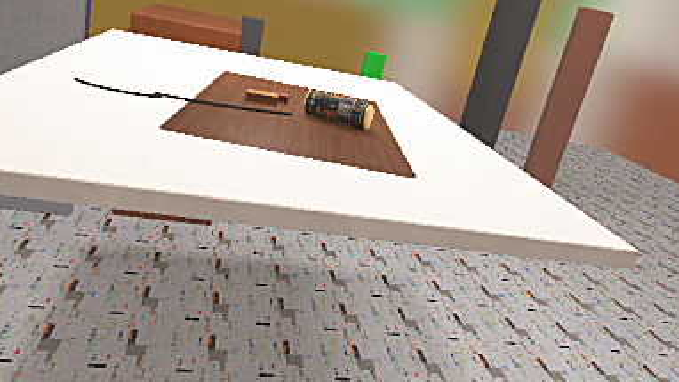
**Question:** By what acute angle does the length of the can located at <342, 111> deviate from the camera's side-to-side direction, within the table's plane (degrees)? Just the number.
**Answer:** 21

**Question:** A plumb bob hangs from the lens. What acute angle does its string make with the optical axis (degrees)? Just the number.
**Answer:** 69

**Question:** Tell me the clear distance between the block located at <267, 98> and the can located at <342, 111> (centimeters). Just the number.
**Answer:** 6.1

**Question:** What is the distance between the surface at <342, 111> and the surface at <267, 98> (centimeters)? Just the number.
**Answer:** 16.4

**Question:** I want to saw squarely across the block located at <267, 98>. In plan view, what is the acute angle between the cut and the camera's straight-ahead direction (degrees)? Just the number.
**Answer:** 12

